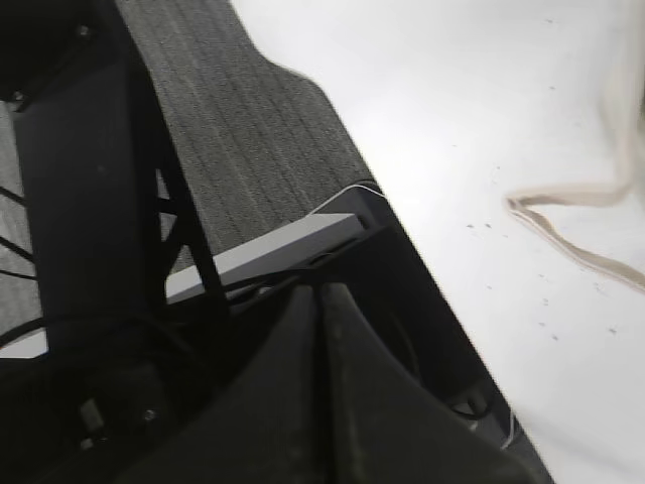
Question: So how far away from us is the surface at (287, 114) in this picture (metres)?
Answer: 1.067 m.

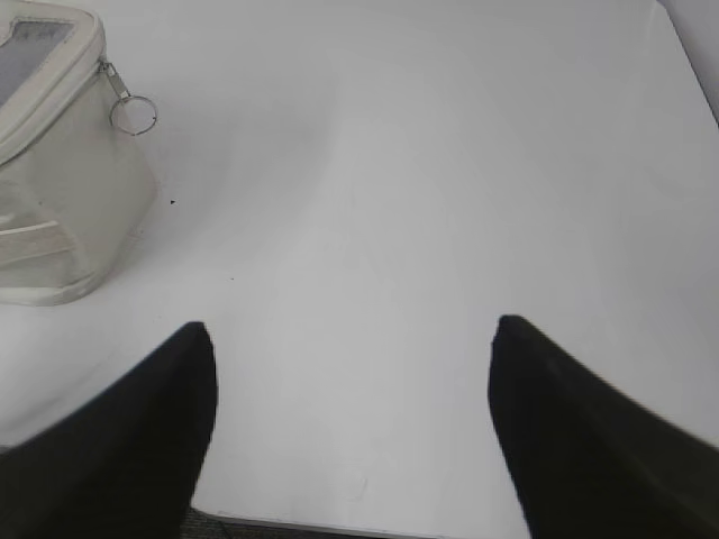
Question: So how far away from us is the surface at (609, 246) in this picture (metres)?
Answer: 0.416 m.

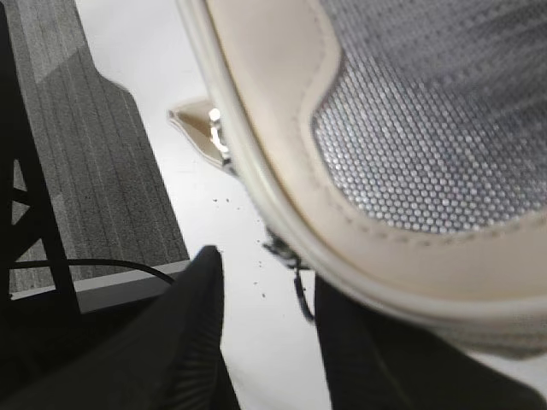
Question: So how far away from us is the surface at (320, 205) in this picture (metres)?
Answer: 0.082 m.

